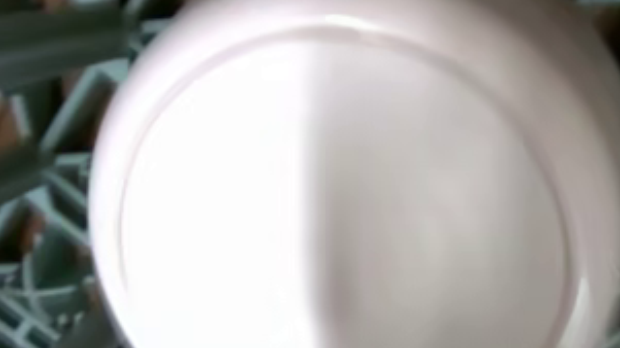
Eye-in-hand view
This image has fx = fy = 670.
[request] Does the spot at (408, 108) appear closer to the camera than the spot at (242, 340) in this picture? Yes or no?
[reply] Yes.
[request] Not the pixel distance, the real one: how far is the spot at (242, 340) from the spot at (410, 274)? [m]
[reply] 0.036 m.
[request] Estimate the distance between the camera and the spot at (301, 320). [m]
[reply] 0.123 m.
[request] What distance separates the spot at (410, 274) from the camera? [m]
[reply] 0.116 m.
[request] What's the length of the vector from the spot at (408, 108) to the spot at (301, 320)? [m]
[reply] 0.045 m.
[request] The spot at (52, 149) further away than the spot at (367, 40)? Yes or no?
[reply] Yes.
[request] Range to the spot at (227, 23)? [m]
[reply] 0.110 m.
